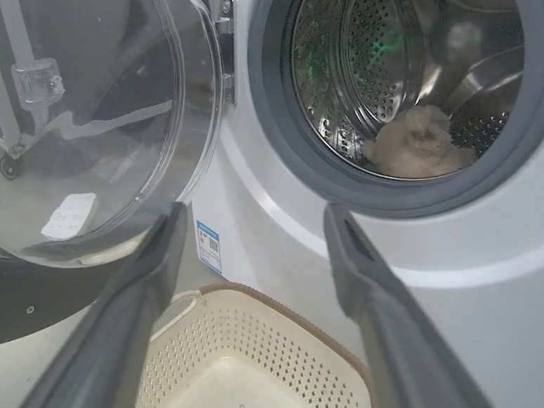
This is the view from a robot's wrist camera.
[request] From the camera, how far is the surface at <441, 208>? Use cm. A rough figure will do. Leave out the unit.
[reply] 38
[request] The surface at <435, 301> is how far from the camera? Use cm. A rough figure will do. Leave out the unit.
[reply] 40
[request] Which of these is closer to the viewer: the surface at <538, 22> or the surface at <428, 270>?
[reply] surface at <538, 22>
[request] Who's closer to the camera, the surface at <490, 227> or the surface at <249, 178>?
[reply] surface at <490, 227>
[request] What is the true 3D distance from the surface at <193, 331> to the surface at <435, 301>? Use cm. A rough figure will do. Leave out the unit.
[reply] 36
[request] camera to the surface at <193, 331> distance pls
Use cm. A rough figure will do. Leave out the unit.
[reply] 55
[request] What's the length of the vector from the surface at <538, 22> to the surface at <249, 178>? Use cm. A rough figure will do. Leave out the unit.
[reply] 38
